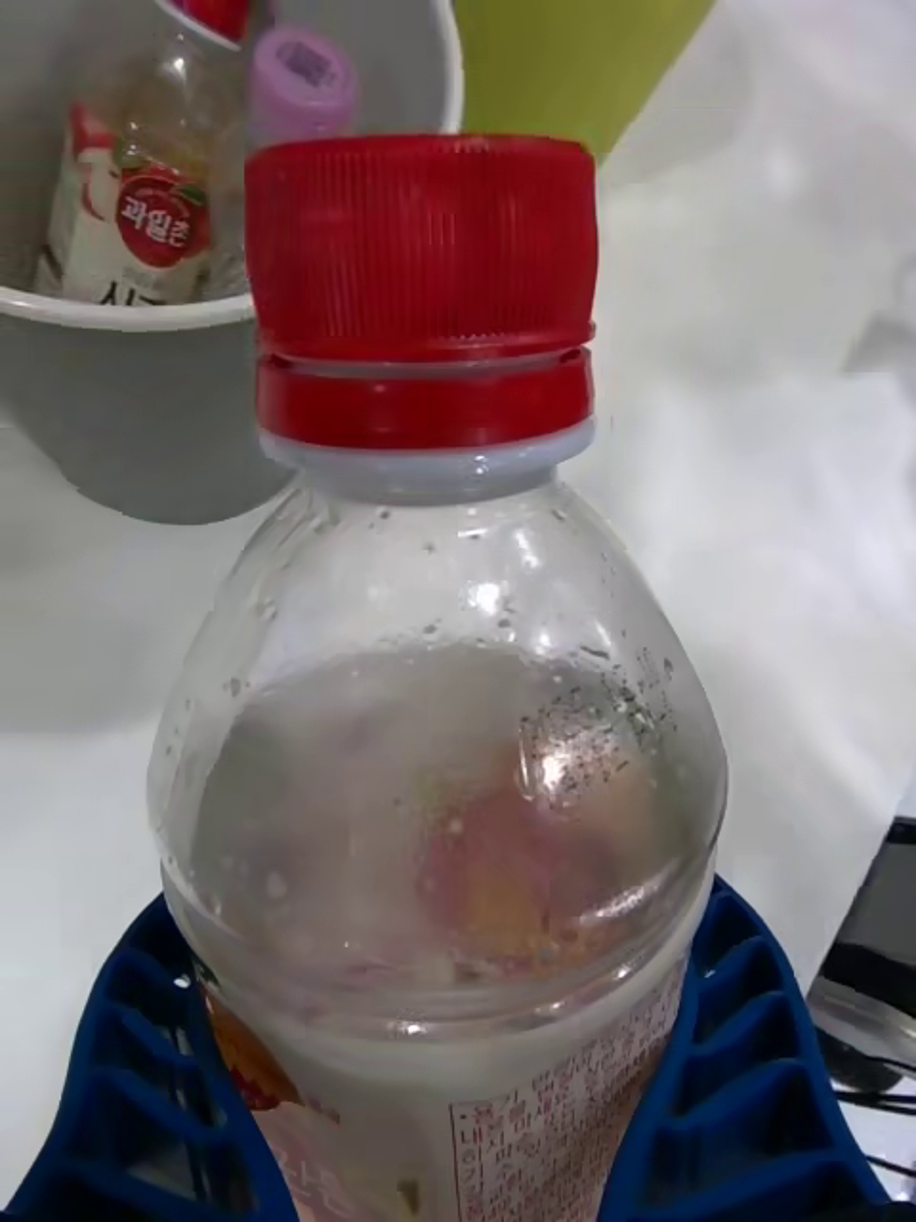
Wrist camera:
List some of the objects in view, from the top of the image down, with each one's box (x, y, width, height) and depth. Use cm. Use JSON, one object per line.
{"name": "green container", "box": [454, 0, 260, 160], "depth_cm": 37.9}
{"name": "gray bucket", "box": [0, 0, 462, 523], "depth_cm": 25.5}

